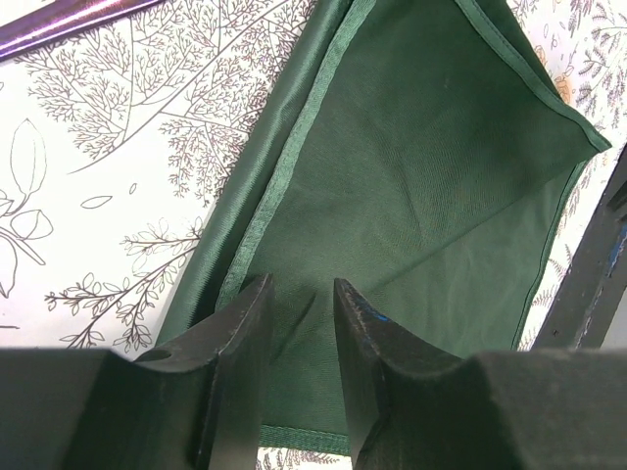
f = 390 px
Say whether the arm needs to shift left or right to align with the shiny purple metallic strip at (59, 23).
Going by the photo, left.

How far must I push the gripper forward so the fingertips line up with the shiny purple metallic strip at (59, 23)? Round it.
3 centimetres.

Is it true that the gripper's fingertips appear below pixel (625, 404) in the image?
No.

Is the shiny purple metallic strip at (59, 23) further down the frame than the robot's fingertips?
No.

